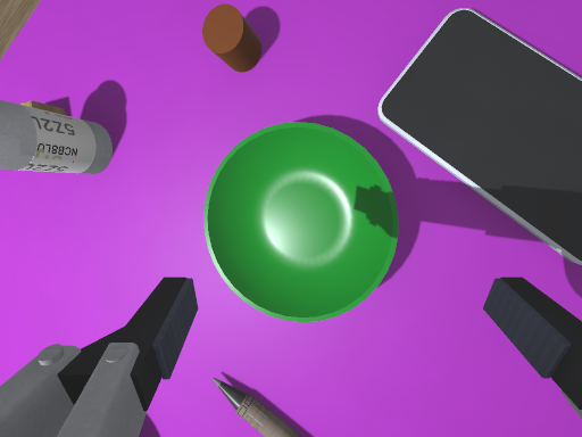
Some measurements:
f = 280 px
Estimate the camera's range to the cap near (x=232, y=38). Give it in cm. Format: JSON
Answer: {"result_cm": 16.8}
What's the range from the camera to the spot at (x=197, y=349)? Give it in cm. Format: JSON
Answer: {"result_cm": 23.5}
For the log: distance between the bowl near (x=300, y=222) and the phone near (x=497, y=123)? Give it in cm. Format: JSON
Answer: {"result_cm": 12.7}
